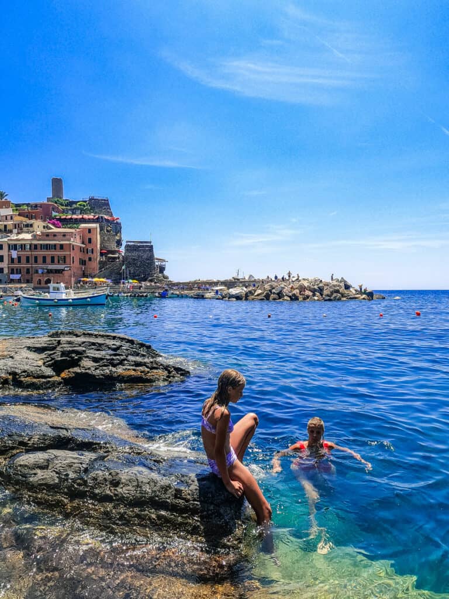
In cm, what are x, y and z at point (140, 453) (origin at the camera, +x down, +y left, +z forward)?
(223, 121, 575)

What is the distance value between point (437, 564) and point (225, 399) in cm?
304

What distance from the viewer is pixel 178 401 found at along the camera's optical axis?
1076 cm

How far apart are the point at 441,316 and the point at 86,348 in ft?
125

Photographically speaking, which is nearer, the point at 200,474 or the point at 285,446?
the point at 200,474

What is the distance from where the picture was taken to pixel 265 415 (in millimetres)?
9727

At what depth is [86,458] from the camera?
5.24 m

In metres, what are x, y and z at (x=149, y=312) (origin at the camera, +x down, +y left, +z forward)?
(1.37, 8.19, 43.38)

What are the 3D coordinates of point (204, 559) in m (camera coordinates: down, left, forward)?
(2.68, 0.20, 4.10)

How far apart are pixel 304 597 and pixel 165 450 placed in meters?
3.68

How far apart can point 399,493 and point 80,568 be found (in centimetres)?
446

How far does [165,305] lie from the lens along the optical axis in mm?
56656

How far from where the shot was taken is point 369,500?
225 inches

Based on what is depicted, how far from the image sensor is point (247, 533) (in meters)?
4.49

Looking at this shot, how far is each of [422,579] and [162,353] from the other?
14.6m

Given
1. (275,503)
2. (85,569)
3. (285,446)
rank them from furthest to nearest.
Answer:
(285,446) > (275,503) > (85,569)

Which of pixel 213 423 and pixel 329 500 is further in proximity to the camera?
pixel 329 500

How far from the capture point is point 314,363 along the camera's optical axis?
1592cm

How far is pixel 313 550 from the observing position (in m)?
4.61

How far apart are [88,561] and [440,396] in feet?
33.5

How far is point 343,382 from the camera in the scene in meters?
12.7

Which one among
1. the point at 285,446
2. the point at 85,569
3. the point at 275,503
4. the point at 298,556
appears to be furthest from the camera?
the point at 285,446
